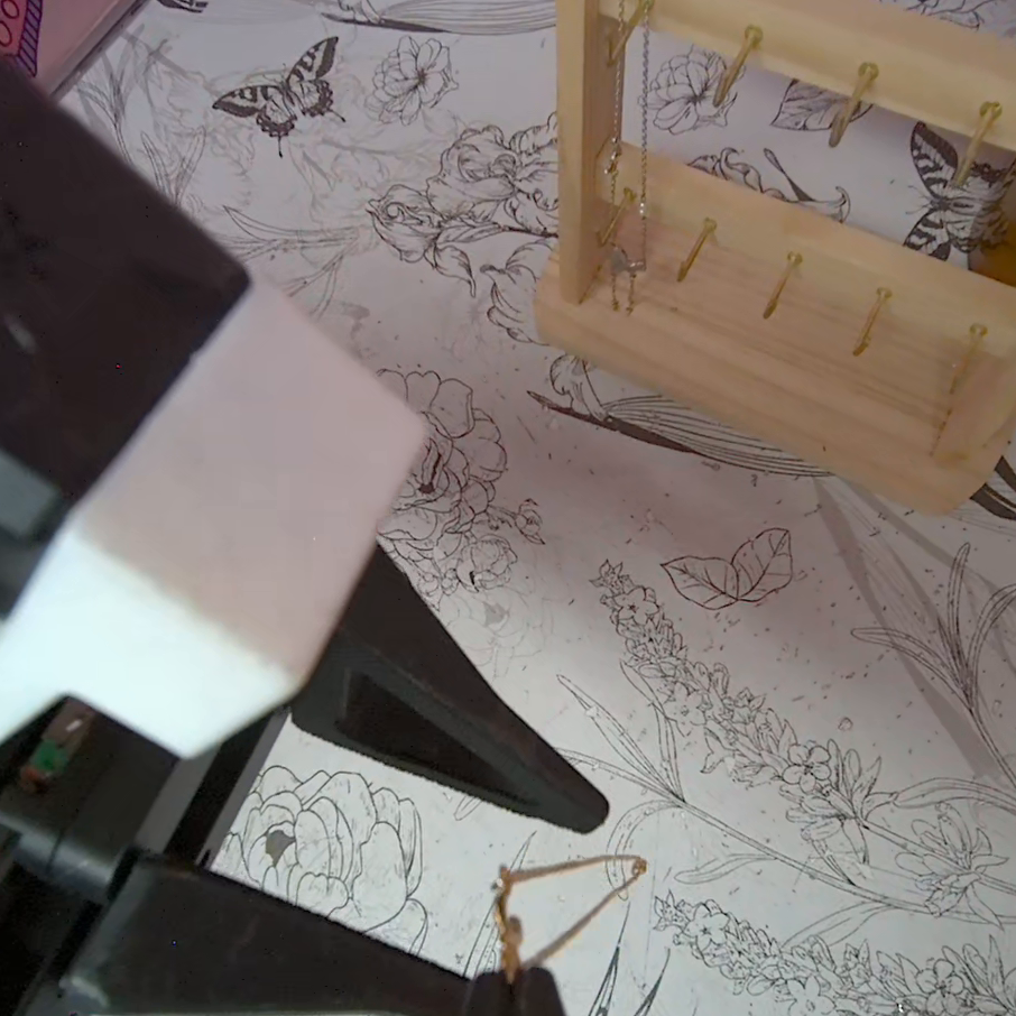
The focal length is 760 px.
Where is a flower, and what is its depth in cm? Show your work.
Pixel: (412, 77)
Endpoints: (371, 111), (446, 48)
Span in the image = sqrt((446 - 371)^2 + (111 - 48)^2) = 98 px
Physical span: about 6.2 cm
Depth = focal length * physical span / span in the image = 760 * 6.2 / 98 = 48.1 cm
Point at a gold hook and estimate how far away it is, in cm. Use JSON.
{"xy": [868, 73], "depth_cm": 24.8}
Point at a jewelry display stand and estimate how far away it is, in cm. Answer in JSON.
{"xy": [719, 325], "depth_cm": 40.9}
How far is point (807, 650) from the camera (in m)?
0.376
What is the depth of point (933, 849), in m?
0.349
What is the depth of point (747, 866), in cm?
35.6
